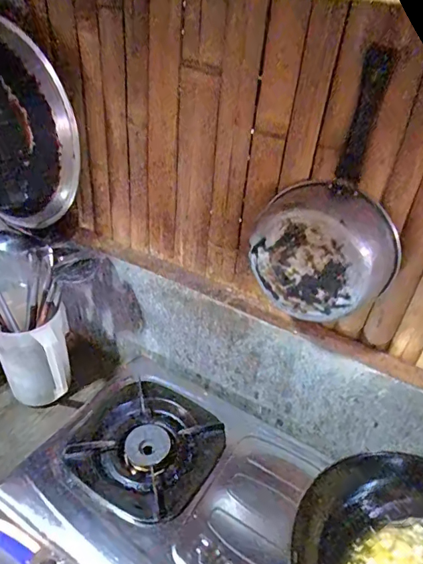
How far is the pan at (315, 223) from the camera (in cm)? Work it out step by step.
Edges: (396, 54), (254, 276)
Real size ~ 31.0 cm
Apparent size = sqrt((396 - 254)**2 + (276 - 54)**2) = 264 px
Focal length ~ 450 px
Depth = focal length * real size / apparent size = 450 * 31.0 / 264 = 52.8 cm
